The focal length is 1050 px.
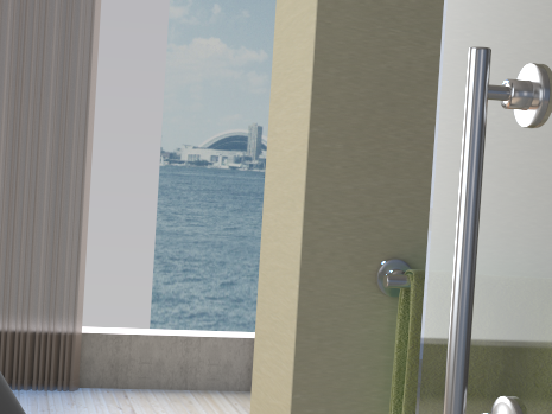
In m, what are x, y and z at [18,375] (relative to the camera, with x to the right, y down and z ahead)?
(-1.18, 0.77, 4.76)

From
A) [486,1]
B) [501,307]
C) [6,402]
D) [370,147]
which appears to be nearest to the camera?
[501,307]

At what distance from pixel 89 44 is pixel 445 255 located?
13.5 feet

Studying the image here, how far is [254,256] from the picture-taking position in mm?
35172

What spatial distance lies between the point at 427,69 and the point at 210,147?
34.4 meters

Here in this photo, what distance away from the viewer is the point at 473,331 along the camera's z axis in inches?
33.0

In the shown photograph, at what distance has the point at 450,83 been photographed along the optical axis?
0.91 meters

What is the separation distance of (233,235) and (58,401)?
101 ft

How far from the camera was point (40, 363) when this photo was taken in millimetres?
4784

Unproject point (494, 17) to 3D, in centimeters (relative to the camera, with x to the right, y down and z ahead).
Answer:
(17, -15, 83)

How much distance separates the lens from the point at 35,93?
4.72 metres

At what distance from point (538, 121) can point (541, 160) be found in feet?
0.09

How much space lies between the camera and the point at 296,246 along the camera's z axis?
4.10ft

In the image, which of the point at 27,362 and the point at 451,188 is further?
the point at 27,362

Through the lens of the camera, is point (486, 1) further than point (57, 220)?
No

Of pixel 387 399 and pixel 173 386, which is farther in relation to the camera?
pixel 173 386

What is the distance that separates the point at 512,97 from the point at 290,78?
59cm

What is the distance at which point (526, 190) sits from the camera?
2.51 feet

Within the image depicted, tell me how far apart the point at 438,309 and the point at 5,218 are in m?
4.05

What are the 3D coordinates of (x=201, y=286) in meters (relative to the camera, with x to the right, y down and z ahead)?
(-2.55, 2.70, 35.68)

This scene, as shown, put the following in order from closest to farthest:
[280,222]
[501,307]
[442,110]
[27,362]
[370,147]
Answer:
[501,307]
[442,110]
[370,147]
[280,222]
[27,362]

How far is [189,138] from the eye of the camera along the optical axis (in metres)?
35.7

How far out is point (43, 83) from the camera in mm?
4726
